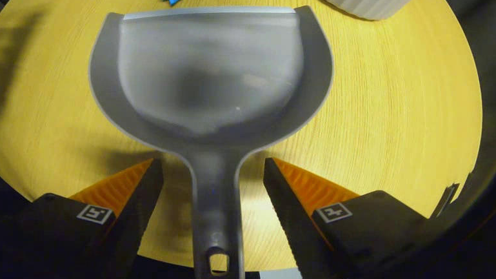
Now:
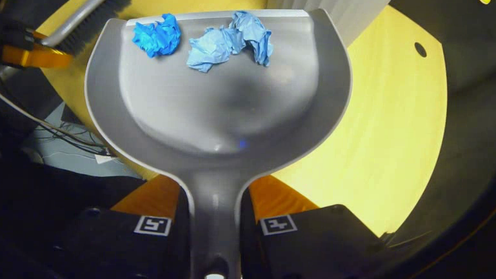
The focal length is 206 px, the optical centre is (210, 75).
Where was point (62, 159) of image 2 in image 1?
hidden
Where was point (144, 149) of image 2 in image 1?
moved
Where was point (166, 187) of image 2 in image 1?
on the gripper
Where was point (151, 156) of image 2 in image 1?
moved
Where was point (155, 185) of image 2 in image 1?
on the gripper
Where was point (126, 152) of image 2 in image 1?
moved
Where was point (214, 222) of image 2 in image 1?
on the gripper
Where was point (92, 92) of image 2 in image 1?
moved
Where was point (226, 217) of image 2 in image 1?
on the gripper
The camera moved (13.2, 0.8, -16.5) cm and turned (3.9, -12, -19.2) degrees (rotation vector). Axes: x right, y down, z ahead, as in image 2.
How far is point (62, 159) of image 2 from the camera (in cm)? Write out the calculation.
In image 1: hidden, so can't triangulate
Depth ≈ 109.6 cm
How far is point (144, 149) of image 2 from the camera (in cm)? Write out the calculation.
In image 1: it moved, so can't triangulate
Depth ≈ 13.2 cm
